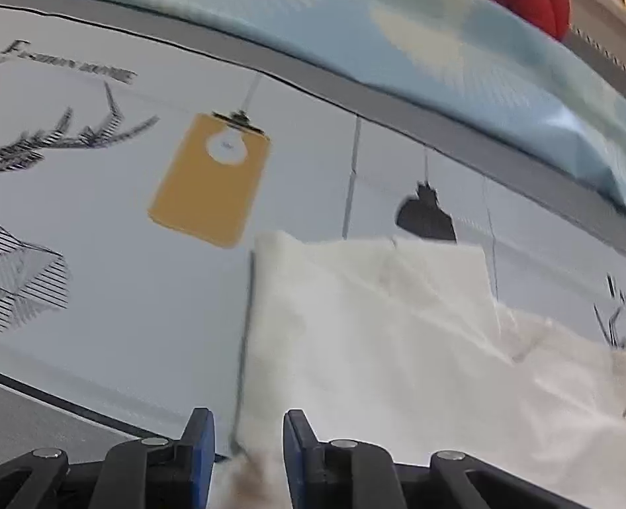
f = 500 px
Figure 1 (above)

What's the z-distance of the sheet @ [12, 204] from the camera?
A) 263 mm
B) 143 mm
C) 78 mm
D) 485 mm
A
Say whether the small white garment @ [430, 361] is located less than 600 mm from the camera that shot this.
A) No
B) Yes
B
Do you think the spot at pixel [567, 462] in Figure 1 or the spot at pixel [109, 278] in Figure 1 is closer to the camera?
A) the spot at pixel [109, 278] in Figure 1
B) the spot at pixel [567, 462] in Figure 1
A
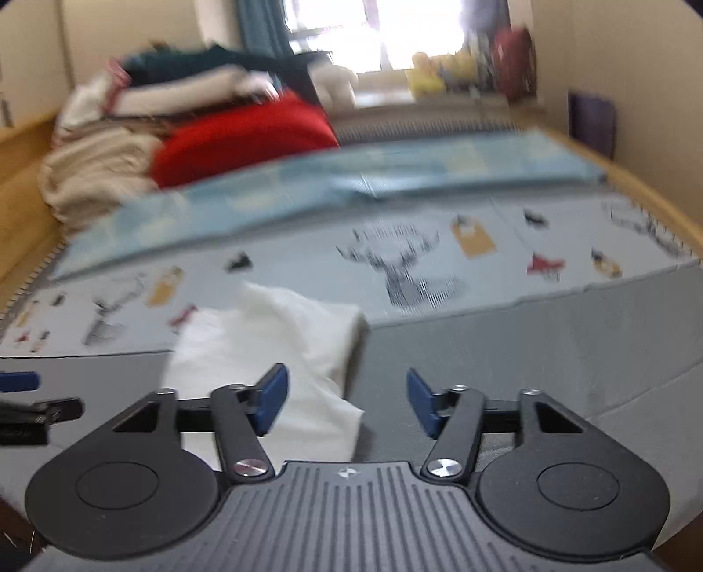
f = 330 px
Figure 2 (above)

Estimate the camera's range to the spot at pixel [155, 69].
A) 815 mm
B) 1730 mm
A
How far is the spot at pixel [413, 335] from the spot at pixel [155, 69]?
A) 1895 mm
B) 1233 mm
B
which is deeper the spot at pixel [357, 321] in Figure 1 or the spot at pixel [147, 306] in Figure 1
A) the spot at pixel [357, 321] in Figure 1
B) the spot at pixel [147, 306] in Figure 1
A
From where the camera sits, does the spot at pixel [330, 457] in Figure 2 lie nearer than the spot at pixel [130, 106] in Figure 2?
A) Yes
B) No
A
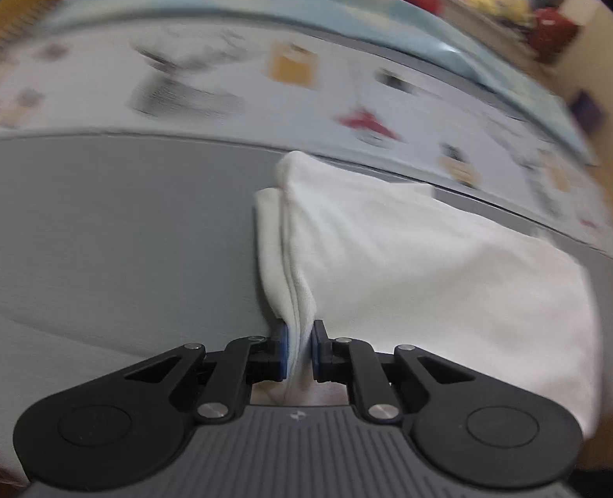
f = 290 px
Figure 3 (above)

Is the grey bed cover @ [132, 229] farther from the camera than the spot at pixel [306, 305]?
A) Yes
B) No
A
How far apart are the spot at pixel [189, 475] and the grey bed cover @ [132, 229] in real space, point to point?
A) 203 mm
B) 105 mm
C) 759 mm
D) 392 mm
A
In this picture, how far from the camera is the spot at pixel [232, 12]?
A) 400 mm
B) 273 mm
A
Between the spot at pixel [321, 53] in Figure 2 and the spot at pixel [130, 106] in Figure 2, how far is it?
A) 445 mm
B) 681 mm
B
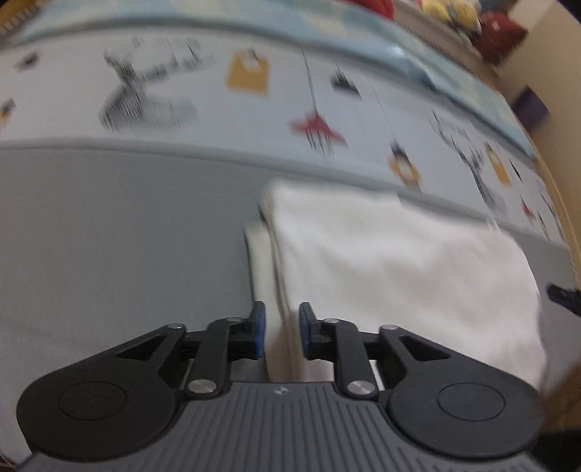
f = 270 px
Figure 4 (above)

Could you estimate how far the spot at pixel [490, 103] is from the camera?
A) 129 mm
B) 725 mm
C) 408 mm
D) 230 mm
B
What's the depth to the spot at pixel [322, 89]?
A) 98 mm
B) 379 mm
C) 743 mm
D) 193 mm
B
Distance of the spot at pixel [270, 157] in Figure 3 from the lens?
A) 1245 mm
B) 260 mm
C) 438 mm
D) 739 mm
B
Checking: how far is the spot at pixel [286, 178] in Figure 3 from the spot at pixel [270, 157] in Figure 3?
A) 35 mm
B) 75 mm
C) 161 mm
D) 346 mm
B
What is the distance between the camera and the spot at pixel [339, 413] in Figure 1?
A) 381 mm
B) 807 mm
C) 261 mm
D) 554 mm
C
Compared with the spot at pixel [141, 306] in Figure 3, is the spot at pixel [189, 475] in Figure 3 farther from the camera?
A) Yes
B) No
B
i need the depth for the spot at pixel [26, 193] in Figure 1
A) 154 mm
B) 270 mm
B
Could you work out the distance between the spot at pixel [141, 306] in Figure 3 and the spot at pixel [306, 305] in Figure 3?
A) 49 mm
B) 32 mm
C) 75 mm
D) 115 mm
D
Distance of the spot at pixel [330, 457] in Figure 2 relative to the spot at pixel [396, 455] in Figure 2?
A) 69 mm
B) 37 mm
A
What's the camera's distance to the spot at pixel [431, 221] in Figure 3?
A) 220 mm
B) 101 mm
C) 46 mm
A
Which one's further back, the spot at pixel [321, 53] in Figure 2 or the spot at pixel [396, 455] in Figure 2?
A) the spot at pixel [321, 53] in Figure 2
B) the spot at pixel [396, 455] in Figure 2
A
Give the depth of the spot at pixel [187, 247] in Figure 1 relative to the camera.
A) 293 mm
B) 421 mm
A
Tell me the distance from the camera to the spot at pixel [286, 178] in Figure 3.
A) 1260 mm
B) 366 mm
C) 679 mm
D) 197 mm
D
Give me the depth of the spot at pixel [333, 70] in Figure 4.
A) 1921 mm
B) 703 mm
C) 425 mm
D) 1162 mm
C
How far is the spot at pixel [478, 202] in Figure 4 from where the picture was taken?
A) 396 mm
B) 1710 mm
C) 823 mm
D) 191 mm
A
